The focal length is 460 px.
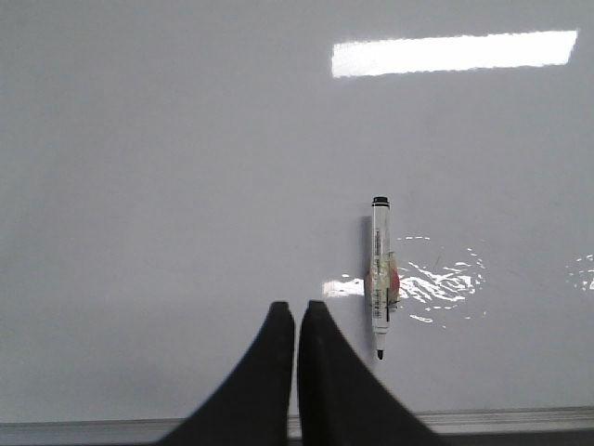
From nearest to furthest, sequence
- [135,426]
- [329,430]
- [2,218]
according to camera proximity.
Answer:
[329,430] < [135,426] < [2,218]

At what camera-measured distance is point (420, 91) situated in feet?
1.49

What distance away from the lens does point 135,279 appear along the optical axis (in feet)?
1.36

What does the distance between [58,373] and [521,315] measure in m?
0.41

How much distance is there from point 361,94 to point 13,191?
34.3 centimetres

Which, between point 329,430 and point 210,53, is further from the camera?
point 210,53

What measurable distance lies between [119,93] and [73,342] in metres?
0.23

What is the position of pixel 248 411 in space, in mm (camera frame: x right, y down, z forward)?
(-7, 31, 69)

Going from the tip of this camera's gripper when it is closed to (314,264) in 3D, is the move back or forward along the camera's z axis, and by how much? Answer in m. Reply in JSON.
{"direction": "forward", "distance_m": 0.304}

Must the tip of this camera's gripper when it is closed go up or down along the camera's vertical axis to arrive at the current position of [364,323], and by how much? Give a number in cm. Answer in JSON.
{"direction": "down", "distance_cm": 7.4}

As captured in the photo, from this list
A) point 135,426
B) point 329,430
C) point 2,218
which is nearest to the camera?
point 329,430

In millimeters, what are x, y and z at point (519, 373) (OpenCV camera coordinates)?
(194, 149, 405)

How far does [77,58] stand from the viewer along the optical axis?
45.6cm

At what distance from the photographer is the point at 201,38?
0.46m

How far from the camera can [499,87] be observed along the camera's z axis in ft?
1.49

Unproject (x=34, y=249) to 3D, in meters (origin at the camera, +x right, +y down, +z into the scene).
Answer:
(-0.240, 0.041, 0.421)

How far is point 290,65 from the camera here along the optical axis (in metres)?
0.46

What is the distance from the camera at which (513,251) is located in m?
0.43

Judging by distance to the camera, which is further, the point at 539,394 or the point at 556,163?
the point at 556,163

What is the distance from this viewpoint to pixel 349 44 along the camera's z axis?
0.46 meters

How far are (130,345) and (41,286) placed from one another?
0.10m

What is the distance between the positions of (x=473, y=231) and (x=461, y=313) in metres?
0.08

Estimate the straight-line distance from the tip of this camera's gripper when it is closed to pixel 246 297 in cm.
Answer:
30.5

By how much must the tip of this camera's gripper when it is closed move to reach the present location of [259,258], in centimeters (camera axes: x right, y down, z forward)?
(-3.5, 1.7, 30.4)

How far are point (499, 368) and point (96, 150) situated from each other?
42.0cm

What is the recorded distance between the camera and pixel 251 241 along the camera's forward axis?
0.42 meters

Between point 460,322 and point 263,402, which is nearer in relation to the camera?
point 263,402
